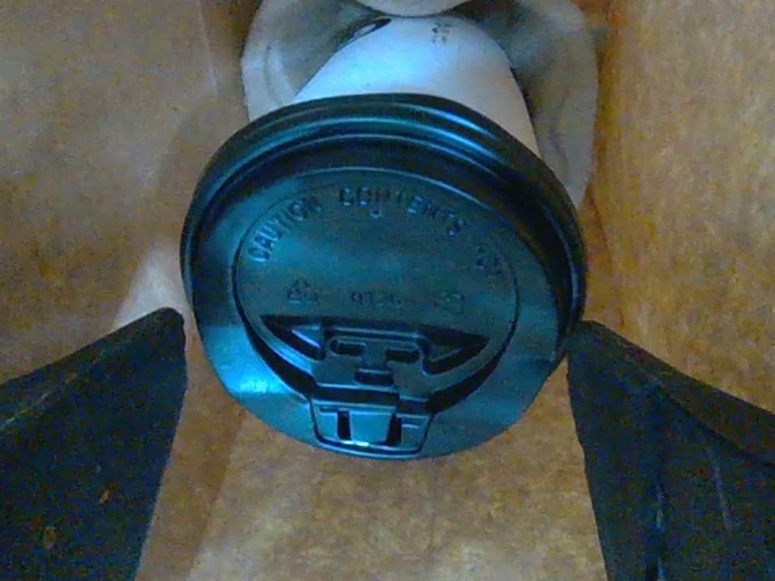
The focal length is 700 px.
Let's figure out how wide the black lid is. In inches, please. 3.1
How far does the black lid lie from the point of view of this shot in inches? 5.3
